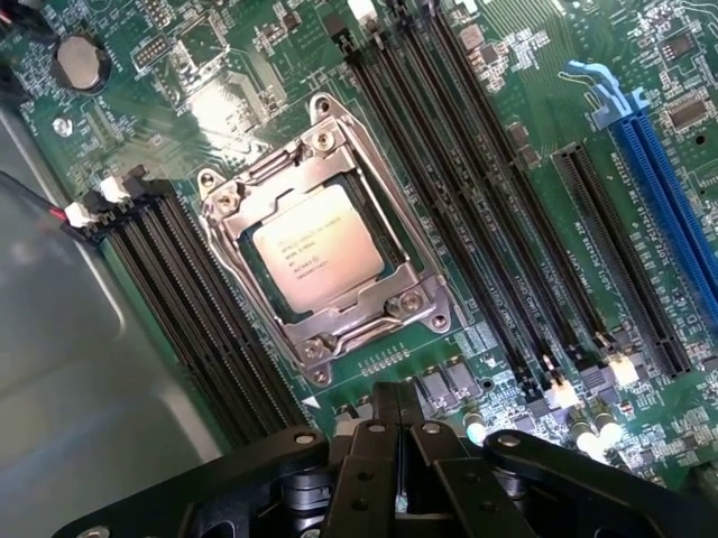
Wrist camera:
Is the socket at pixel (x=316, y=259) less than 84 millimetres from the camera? No
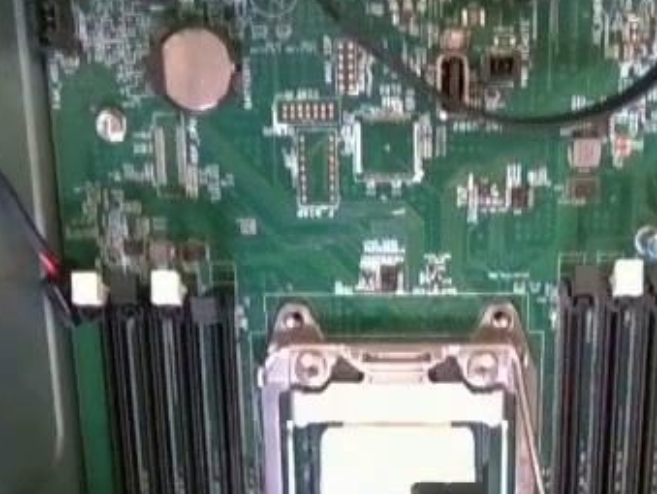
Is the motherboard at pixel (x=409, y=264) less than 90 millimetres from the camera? No
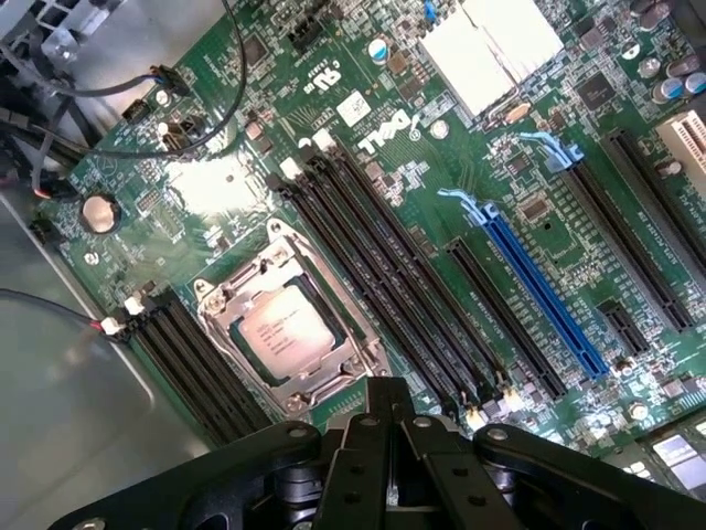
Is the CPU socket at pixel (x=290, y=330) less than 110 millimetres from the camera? No
